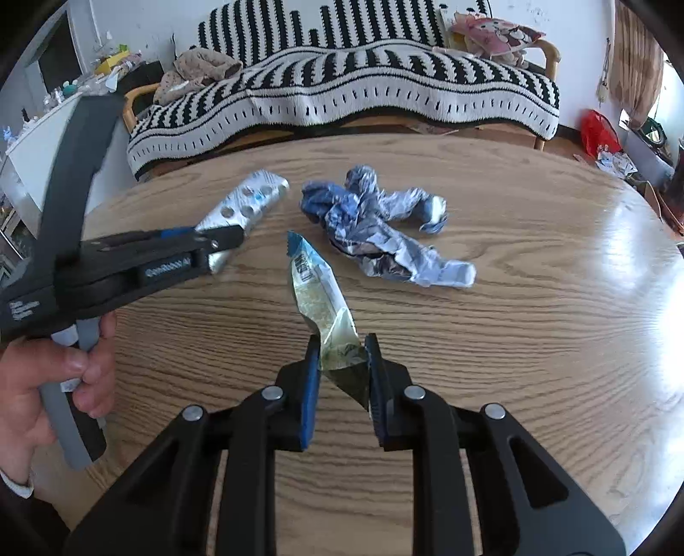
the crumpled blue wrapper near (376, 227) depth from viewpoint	16 cm
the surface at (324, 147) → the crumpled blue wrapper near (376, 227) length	18 cm
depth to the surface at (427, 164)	24 cm
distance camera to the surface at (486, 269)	16 cm
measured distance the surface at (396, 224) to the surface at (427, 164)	10 cm
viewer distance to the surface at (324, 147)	28 cm
